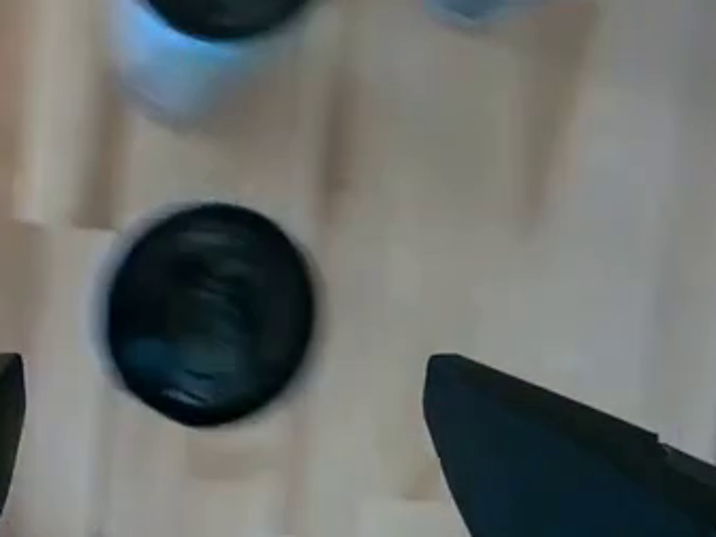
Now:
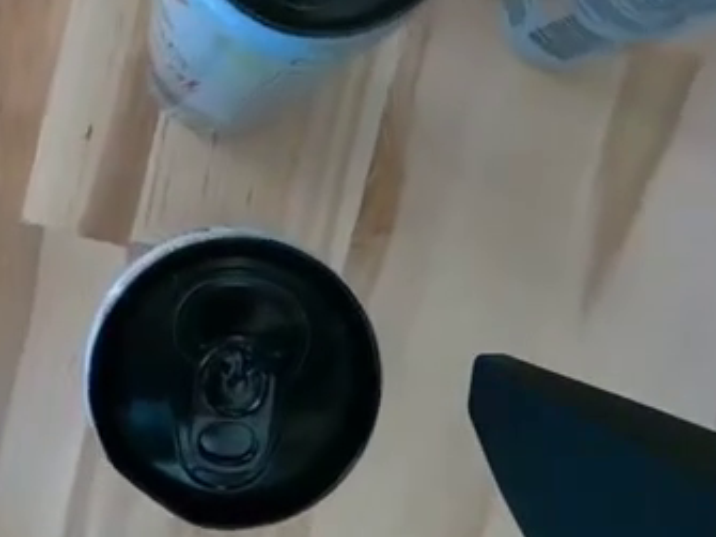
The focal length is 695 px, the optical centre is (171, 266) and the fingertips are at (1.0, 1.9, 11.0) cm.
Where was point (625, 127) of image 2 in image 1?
[538, 69]
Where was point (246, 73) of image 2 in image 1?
[190, 77]
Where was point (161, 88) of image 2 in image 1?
[124, 87]
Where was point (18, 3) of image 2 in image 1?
out of view
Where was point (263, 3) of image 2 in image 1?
[192, 20]
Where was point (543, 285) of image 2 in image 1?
[488, 217]
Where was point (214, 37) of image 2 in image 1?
[159, 49]
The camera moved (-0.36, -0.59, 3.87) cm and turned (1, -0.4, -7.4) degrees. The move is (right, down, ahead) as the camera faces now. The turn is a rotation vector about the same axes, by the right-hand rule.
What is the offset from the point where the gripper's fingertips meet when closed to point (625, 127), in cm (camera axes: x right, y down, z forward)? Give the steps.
Same point in image 1: (538, 69)
Lens distortion: small
With the camera's turn undone = (538, 69) rotated by (-1, 0.4, 7.4) degrees = (564, 130)
Shift in x = 564 - 625 = -61 px
Pixels from centre = 564 - 171 = 393 px
Depth = (focal length * move right - pixels from centre * move ahead) / shift = (695 * (-0.36) - 393 * 3.87) / (-61) = (-250.2 - 1520.91) / (-61) = -1771.11 / (-61) = 29.0 cm
Right of the camera ≈ 19.2 cm
Down from the camera ≈ -5.9 cm
From the fingertips = (right, down, depth) - fingertips = (19.2, -5.9, 29.0) - (1.0, 1.9, 11.0) = (18.2, -7.8, 18.0) cm
Between the fingers? no
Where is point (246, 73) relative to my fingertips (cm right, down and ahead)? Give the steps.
Same point in image 1: (190, 77)
Lens distortion: small
With the camera's turn undone = (190, 77) rotated by (-1, 0.4, 7.4) degrees = (218, 94)
Shift in x = 218 - 246 = -28 px
Pixels from centre = 218 - 171 = 47 px
Depth = (focal length * move right - pixels from centre * move ahead) / shift = (695 * (-0.36) - 47 * 3.87) / (-28) = (-250.2 - 181.89) / (-28) = -432.09 / (-28) = 15.4 cm
Right of the camera = (x - centre x) * depth / focal length = (246 - 171) * 15.4 / 695 = 1.7 cm
Down from the camera = (y - centre y) * depth / focal length = (73 - 266) * 15.4 / 695 = -4.3 cm
From the fingertips = (right, down, depth) - fingertips = (1.7, -4.3, 15.4) - (1.0, 1.9, 11.0) = (0.7, -6.2, 4.4) cm
Between the fingers? no
